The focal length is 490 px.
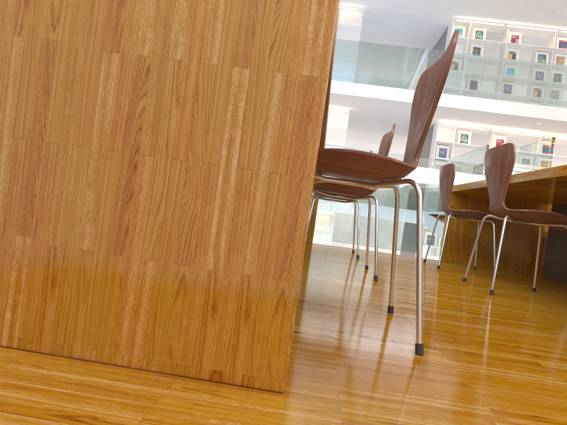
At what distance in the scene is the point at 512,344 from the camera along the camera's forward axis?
123 centimetres

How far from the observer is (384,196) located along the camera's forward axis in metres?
3.96

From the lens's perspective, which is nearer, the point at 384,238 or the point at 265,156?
the point at 265,156

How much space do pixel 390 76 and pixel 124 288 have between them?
855 centimetres

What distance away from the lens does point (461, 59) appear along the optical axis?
8.53 meters

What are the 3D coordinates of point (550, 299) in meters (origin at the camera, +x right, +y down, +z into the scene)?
(1.27, 0.41, 2.34)

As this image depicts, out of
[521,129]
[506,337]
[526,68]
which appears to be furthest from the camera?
[521,129]

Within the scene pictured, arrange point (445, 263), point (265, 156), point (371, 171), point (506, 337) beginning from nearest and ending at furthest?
point (265, 156) < point (371, 171) < point (506, 337) < point (445, 263)

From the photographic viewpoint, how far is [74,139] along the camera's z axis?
2.37ft

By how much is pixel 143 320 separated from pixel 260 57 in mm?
416

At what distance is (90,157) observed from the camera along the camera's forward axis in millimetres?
719

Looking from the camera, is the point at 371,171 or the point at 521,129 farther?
the point at 521,129

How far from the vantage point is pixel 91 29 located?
718 mm

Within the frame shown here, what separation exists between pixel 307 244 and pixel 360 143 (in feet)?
34.8

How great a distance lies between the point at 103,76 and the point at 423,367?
751mm

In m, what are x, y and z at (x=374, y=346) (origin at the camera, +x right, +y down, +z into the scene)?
(0.19, 0.28, 1.03)

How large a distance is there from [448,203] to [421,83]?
2057mm

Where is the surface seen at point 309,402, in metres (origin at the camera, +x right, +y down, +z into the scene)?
(0.04, 0.26, 0.69)

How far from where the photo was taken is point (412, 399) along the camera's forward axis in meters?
0.75

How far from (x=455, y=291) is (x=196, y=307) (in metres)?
1.69

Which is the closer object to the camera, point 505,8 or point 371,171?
point 371,171

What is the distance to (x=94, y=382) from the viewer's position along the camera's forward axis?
65 cm

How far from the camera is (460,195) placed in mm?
3899
